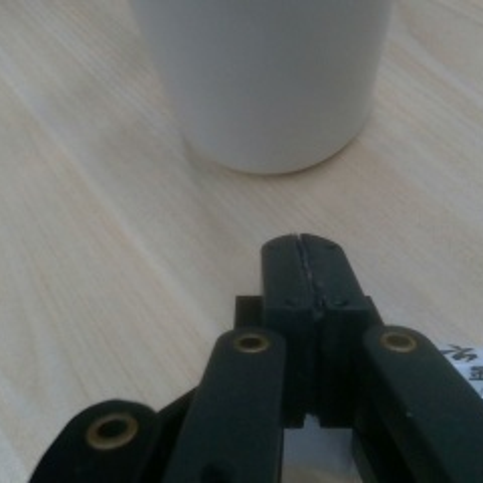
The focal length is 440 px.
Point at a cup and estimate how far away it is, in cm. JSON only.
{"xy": [268, 63], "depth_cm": 10.3}
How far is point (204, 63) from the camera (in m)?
0.106
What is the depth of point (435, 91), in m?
0.155
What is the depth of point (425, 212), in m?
0.136
